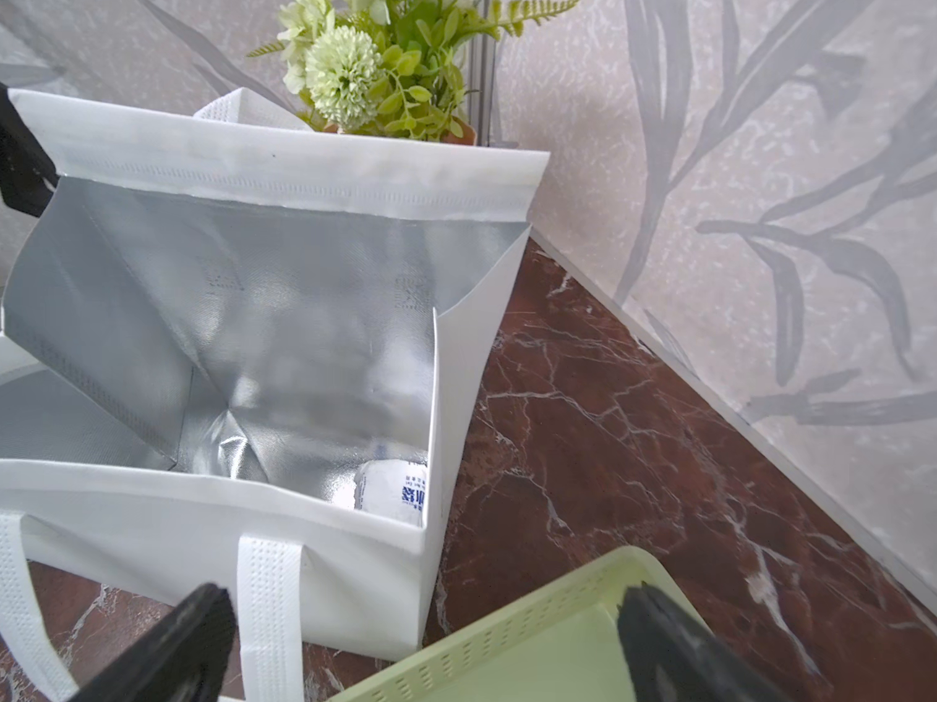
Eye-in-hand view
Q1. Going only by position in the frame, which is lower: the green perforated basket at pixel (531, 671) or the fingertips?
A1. The green perforated basket at pixel (531, 671)

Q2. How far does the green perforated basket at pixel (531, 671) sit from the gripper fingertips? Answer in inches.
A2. Around 10.8 in

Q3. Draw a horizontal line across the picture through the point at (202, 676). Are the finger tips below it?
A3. No

